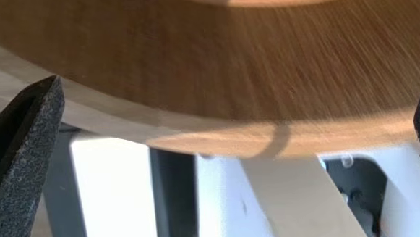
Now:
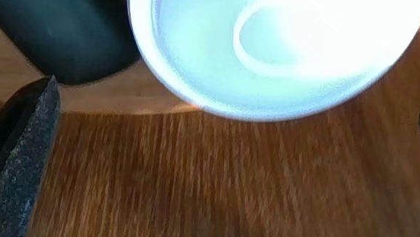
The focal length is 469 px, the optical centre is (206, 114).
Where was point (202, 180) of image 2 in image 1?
[324, 41]
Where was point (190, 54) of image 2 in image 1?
out of view
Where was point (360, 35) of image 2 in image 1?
out of view
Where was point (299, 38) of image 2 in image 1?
out of view
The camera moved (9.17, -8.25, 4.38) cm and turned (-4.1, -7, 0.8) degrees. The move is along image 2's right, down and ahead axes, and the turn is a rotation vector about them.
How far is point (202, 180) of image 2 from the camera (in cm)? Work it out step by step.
Same point in image 1: (324, 41)
Lens distortion: small
Corrected for the turn = (324, 41) rotated by (4.1, 7, -0.8) degrees = (388, 0)
Shift in x = 388 - 202 = 186 px
Pixels from centre = 388 - 206 = 182 px
Depth = (focal length · move right - pixels from centre · move ahead) / shift = (469 · 9.17 - 182 · 4.38) / 186 = (4300.73 - 797.16) / 186 = 3503.57 / 186 = 18.8 cm
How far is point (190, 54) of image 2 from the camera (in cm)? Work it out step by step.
Same point in image 1: out of view, so can't triangulate
Estimated depth ≈ 12.4 cm
